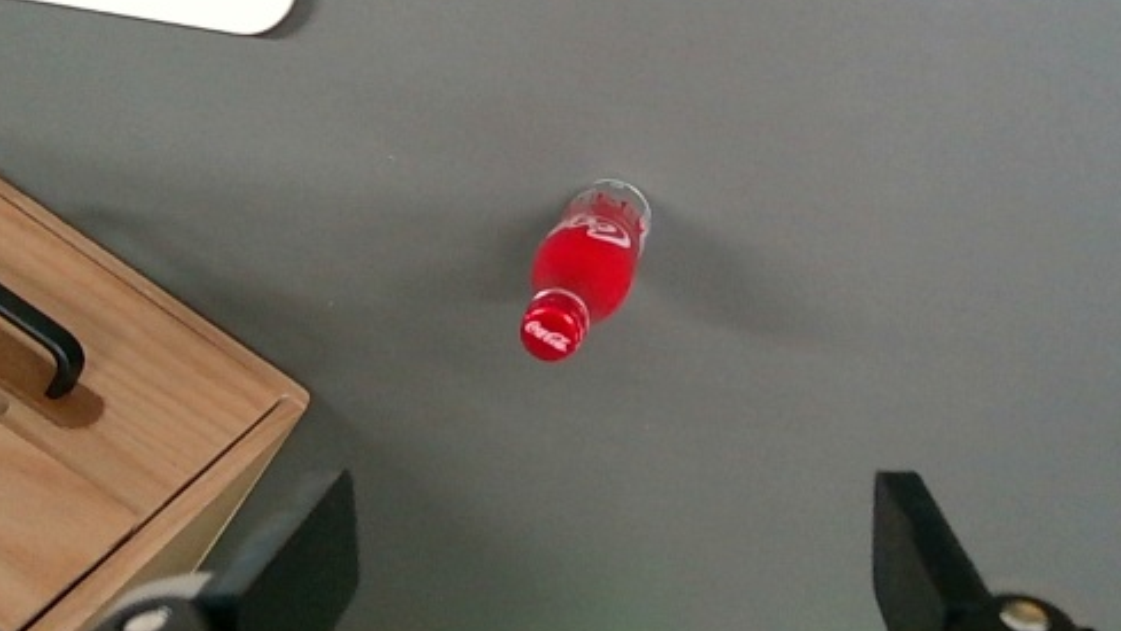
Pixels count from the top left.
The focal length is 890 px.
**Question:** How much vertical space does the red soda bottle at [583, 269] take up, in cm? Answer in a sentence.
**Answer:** It's 19.3 cm tall.

